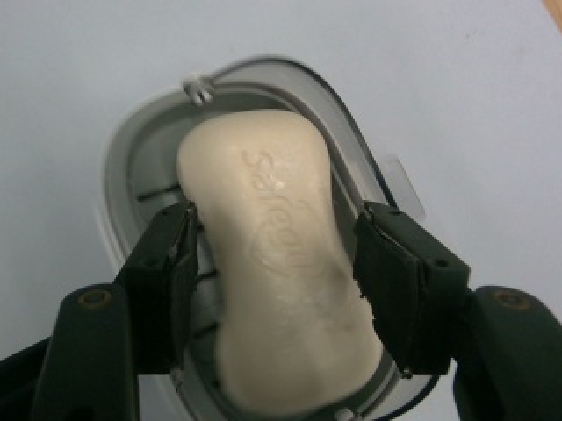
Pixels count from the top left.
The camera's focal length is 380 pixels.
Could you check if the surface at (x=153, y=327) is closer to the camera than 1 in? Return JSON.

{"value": false}

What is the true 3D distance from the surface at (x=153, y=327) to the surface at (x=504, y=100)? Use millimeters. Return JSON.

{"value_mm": 217}

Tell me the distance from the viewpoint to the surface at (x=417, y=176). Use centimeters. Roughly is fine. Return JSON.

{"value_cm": 19}

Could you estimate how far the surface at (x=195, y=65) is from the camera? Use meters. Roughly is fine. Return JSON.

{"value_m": 0.18}

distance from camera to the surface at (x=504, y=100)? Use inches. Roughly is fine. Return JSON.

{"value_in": 8}

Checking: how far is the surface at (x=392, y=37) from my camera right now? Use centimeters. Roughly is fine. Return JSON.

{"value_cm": 21}

